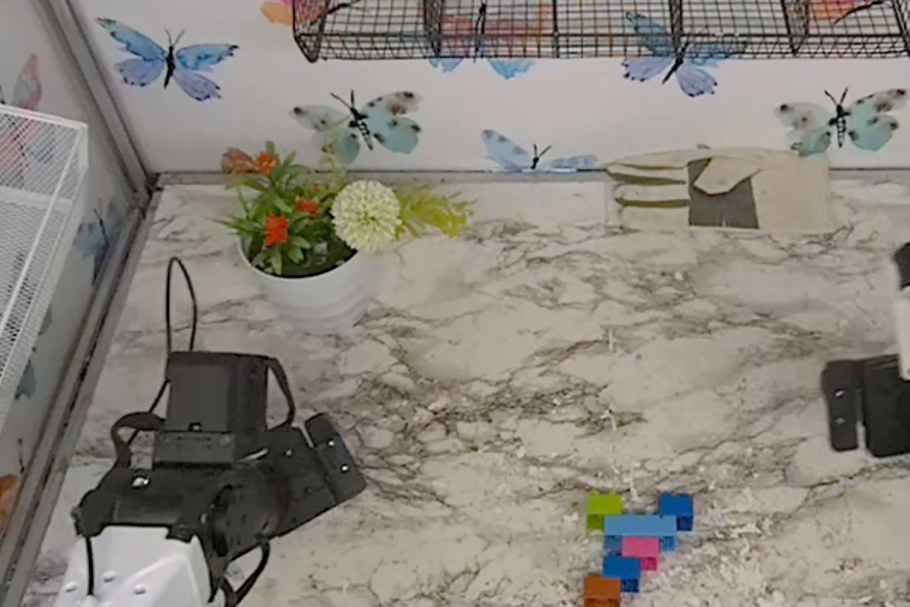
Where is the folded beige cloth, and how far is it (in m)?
(742, 189), 1.222 m
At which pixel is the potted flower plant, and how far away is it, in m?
(308, 239), 0.979 m
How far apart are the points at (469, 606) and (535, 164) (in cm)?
55.0
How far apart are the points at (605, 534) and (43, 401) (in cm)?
60.7
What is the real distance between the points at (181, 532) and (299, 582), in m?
0.390
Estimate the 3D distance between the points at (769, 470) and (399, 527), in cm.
34.5
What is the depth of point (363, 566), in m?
0.939
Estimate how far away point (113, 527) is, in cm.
56.8
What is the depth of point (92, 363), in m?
1.133
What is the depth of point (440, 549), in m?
0.948
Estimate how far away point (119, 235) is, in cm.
124.7
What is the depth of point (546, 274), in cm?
115.4
